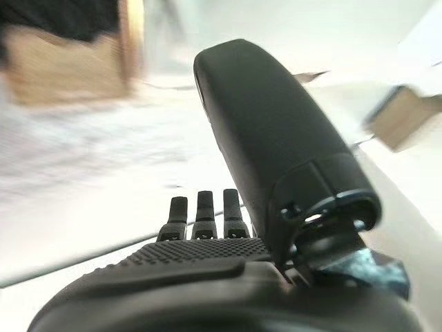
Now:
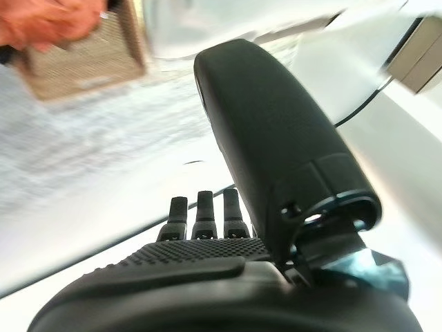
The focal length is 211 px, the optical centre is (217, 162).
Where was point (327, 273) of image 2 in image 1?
on the gripper
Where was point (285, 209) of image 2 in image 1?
on the gripper
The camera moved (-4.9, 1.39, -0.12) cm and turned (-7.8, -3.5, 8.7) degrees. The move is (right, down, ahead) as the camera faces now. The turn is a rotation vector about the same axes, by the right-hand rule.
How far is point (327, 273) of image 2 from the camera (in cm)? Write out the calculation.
Match in image 1: it moves with the camera, so can't triangulate
Depth by eye ~ 4.9 cm
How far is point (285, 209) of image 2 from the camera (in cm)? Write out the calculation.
Match in image 1: it moves with the camera, so can't triangulate
Depth by eye ~ 5.3 cm
